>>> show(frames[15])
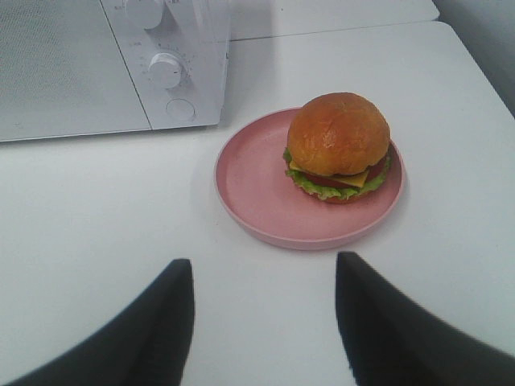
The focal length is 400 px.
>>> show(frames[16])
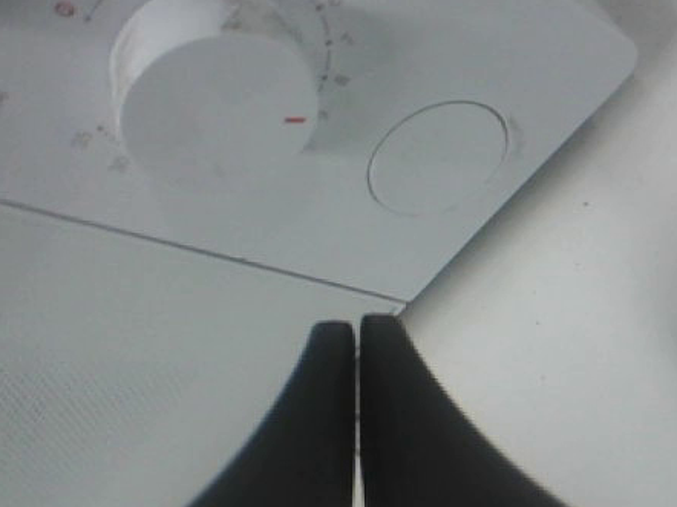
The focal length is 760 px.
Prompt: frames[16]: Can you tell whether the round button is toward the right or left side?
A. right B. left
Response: A. right

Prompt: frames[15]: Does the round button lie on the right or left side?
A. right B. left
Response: B. left

